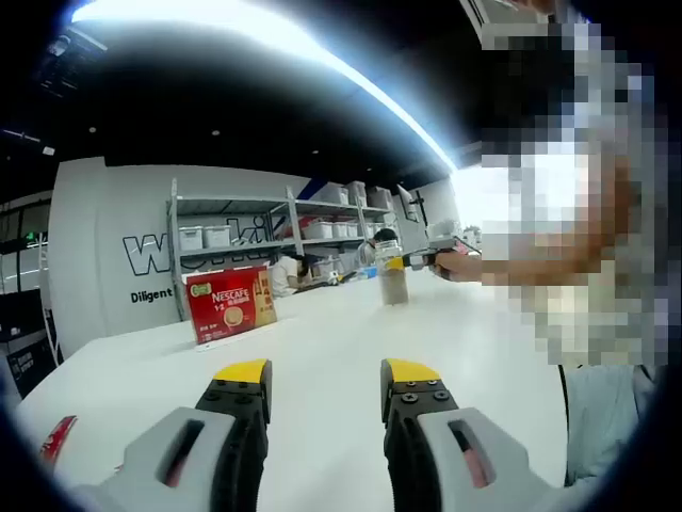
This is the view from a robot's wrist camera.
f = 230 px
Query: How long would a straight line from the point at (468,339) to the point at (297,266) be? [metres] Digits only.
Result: 2.17
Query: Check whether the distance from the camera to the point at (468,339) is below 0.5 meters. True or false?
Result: True.
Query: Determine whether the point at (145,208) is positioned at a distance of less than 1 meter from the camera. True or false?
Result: False.
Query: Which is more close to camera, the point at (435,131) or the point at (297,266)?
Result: point at (297,266)
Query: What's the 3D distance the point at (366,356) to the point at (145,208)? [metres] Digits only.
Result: 2.88
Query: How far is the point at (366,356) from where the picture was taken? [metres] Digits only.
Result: 0.29
